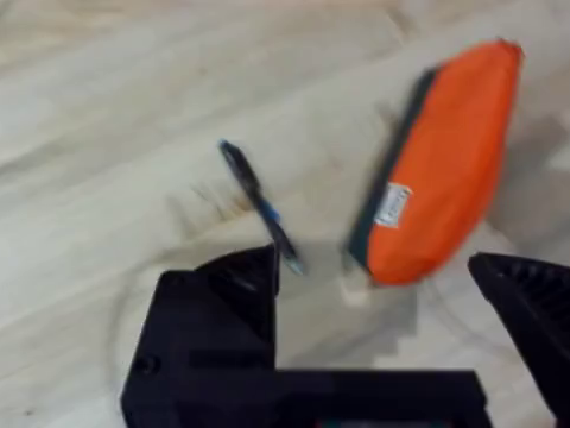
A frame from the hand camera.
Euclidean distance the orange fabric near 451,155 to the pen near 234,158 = 0.186 m
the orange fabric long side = 0.215 m
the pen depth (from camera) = 0.397 m
